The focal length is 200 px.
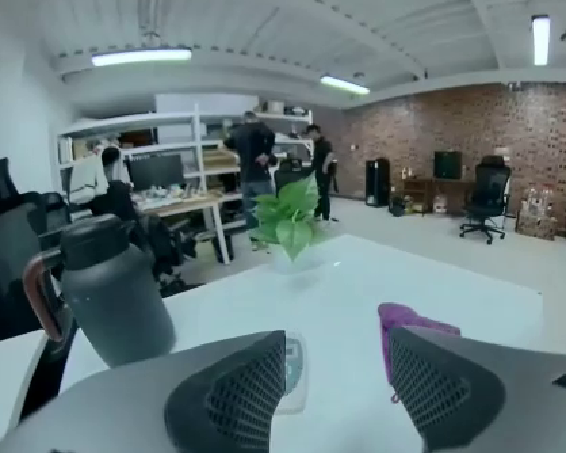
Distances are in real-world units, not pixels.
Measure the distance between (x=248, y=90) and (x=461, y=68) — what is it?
4.066 meters

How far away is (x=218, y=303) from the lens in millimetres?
423

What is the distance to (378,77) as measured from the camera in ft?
11.419

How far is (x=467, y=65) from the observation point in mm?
2071

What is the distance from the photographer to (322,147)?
2.805 m

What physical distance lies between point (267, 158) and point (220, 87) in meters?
2.310

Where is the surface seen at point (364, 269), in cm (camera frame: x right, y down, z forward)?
(19.6, 10.6, 46.4)

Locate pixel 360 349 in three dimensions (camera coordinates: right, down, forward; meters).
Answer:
(0.104, 0.179, 0.253)

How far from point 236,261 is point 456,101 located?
4449mm

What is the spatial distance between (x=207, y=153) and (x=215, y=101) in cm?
154.9

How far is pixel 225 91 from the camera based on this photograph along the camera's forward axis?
11.769ft

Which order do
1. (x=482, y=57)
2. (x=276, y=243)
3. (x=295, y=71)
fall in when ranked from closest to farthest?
(x=276, y=243)
(x=482, y=57)
(x=295, y=71)

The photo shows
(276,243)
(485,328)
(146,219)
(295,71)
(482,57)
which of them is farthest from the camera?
(295,71)

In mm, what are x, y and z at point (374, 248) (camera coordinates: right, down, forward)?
(268, 68, 562)

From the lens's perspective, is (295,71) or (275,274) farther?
(295,71)

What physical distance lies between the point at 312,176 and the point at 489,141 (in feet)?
12.991

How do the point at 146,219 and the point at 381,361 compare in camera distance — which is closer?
the point at 381,361

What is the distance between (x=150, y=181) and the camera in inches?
95.57

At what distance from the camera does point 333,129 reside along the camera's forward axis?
4.839 metres

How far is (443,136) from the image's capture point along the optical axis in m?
2.808

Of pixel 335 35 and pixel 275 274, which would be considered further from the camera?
pixel 335 35

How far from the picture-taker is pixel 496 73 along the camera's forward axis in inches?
67.00

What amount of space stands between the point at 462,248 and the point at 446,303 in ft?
7.837
